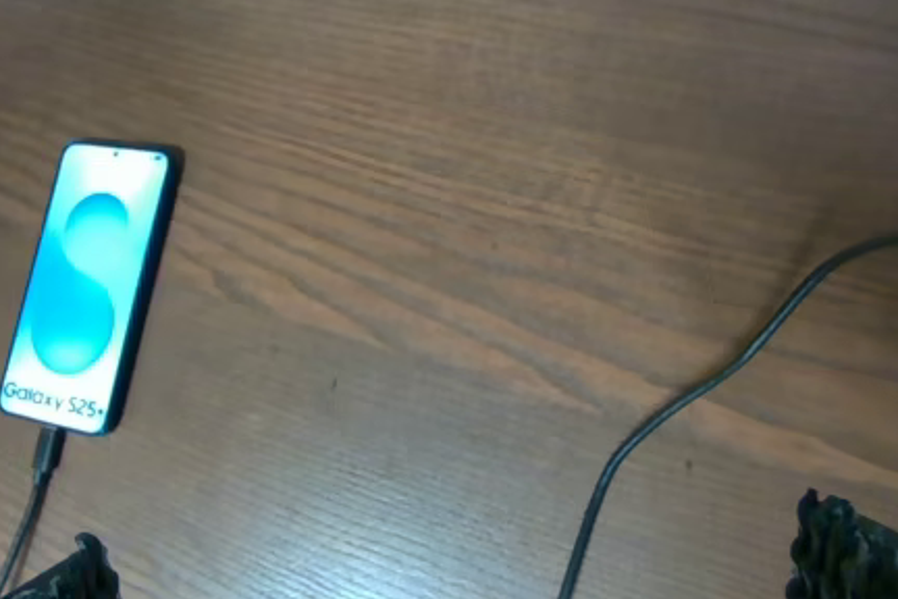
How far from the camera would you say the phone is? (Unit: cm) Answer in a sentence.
The camera is separated from the phone by 36.7 cm.
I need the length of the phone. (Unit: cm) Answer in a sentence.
The estimate for the length of the phone is 15.7 cm.
